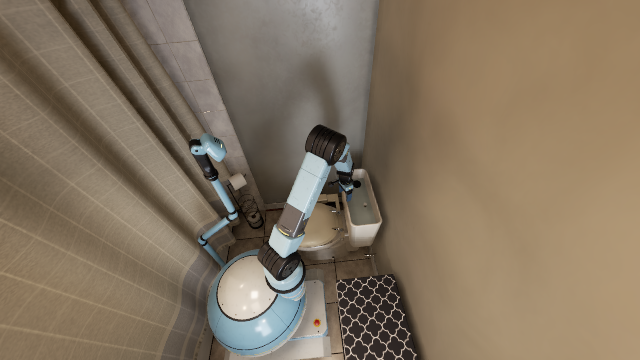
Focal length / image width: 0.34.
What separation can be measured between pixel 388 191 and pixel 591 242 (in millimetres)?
968

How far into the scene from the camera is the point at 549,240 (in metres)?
0.411

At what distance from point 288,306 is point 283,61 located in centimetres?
129.4

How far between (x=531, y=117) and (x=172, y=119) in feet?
4.759

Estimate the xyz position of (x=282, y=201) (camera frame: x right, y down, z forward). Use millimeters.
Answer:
(-362, 208, 2274)

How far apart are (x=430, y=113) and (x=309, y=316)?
1.396 m

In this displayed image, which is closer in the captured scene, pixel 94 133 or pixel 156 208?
pixel 94 133

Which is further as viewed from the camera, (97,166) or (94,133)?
(94,133)

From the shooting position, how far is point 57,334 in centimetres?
71.2

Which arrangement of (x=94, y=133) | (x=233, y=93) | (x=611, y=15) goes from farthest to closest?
(x=233, y=93)
(x=94, y=133)
(x=611, y=15)

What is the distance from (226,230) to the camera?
1721 mm

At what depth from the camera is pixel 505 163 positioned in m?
0.489

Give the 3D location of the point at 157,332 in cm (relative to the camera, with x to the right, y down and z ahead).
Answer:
(-75.0, 70.4, 108.8)

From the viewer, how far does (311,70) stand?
4.488ft

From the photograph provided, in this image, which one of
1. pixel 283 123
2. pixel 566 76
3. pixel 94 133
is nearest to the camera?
pixel 566 76

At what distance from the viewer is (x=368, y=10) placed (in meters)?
1.173

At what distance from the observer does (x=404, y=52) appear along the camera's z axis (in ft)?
3.021

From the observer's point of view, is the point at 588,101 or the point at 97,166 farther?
the point at 97,166

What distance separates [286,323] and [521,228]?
1.064 metres

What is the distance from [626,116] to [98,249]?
1350 mm

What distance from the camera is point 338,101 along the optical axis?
1.531m

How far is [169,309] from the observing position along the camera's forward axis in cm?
115.8

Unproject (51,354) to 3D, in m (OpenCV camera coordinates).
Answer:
(-0.784, 0.510, 0.688)
